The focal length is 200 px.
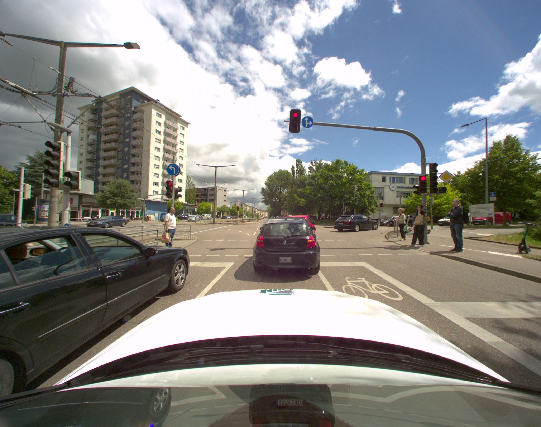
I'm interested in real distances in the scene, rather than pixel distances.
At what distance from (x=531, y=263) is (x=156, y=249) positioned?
30.8 ft

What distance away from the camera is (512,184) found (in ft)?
58.2

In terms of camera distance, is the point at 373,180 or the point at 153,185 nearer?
the point at 373,180

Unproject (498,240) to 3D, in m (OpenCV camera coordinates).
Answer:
(13.72, 1.71, 12.36)

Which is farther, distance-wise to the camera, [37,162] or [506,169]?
[37,162]

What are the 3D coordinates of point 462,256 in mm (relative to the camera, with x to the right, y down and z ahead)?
(5895, 1358, 6346)

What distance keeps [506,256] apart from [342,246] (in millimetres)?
5221

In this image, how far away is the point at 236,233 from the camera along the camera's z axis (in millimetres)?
16480

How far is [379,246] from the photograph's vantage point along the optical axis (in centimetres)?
900

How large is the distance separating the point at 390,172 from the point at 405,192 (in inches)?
1211

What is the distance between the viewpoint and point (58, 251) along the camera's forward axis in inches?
90.5

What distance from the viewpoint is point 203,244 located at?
10.1 meters

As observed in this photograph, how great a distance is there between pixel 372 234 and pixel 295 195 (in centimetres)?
3133

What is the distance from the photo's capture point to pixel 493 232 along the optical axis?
1450 cm

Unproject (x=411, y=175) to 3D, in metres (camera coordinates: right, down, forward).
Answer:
(29.18, -7.76, 43.08)

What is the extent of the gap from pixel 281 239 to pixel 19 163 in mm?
82736

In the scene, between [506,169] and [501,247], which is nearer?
[501,247]

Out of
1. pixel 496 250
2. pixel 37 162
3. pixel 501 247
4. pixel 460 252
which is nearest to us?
pixel 460 252

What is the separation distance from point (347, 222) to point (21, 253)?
55.9ft

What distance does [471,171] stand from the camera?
19949 millimetres

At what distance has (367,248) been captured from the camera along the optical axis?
8.53 meters

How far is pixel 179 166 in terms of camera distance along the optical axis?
9.72m

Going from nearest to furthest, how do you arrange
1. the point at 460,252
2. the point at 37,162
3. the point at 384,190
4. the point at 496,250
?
the point at 460,252 → the point at 496,250 → the point at 384,190 → the point at 37,162
